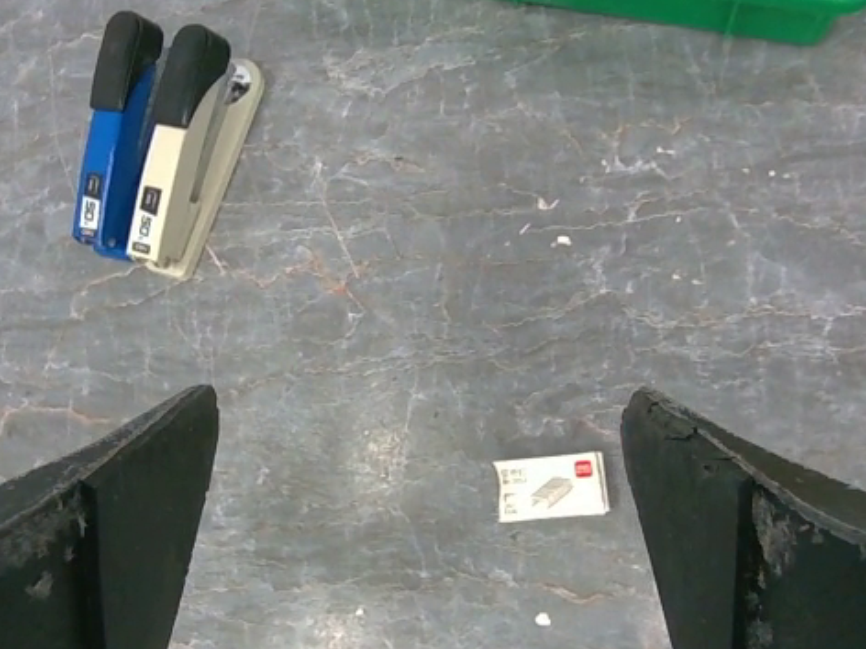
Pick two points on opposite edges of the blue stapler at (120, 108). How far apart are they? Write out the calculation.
Real span ≈ 14.9 cm
Edge pixels: (101, 253), (134, 13)
Span in pixels = sqrt((134 - 101)^2 + (253 - 13)^2) = 242 px
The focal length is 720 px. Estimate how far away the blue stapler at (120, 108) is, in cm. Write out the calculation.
Distance = focal length * real span / span in pixels = 720 * 14.9 / 242 = 44.3 cm
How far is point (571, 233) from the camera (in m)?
0.408
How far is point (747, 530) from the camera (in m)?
0.093
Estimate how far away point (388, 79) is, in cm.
45.7
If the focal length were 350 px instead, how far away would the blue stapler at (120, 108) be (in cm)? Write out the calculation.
Distance = focal length * real span / span in pixels = 350 * 14.9 / 242 = 21.5 cm
